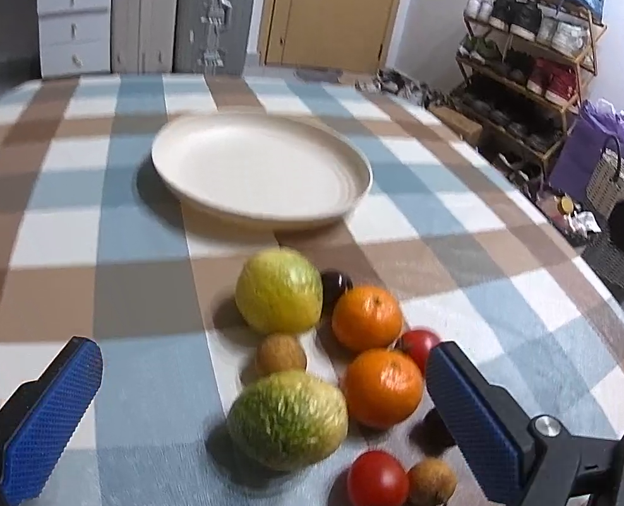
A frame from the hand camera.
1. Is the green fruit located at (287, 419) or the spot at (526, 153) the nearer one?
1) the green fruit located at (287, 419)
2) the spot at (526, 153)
1
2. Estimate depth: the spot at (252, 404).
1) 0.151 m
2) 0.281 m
1
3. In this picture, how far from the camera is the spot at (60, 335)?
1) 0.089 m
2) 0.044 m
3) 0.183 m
3
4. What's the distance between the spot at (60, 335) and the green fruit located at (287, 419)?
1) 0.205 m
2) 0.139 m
2
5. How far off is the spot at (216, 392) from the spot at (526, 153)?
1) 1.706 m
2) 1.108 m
1
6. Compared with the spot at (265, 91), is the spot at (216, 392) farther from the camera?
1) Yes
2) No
2
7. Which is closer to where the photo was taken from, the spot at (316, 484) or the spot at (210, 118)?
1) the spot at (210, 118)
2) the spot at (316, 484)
2
